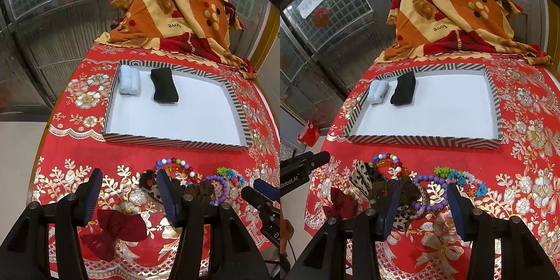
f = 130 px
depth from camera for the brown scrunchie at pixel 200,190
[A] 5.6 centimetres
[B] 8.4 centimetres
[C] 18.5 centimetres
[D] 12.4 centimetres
[C]
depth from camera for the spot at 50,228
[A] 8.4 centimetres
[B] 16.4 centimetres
[B]
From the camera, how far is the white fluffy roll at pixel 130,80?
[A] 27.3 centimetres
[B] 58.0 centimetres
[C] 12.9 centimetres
[A]
